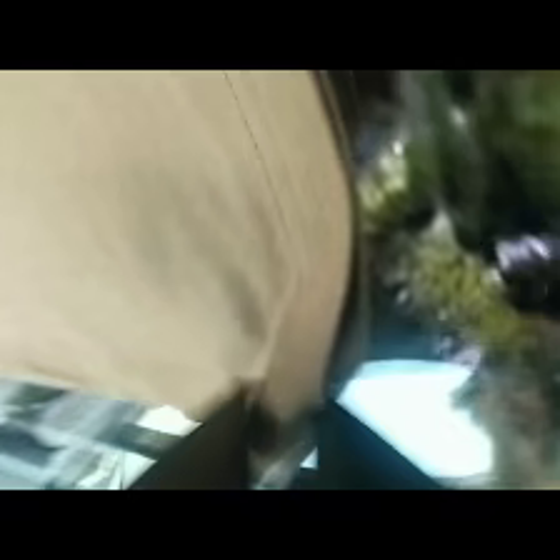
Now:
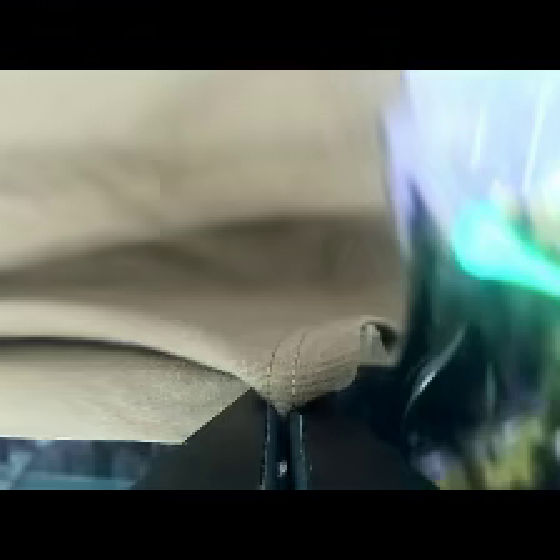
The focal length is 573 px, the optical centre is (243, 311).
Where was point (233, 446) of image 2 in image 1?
on the gripper
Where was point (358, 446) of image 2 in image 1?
on the gripper
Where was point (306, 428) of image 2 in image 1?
on the gripper
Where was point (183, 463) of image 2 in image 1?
on the gripper
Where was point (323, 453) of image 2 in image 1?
on the gripper
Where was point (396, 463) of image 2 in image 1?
on the gripper
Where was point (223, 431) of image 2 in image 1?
on the gripper
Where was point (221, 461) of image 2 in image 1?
on the gripper
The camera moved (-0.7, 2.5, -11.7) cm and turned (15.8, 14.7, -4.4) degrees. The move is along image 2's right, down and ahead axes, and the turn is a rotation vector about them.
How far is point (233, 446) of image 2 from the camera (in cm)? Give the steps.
Match in image 1: it moves with the camera, so can't triangulate
Estimated depth ≈ 11.8 cm
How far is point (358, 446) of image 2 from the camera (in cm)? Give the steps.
Match in image 1: it moves with the camera, so can't triangulate
Estimated depth ≈ 11.9 cm
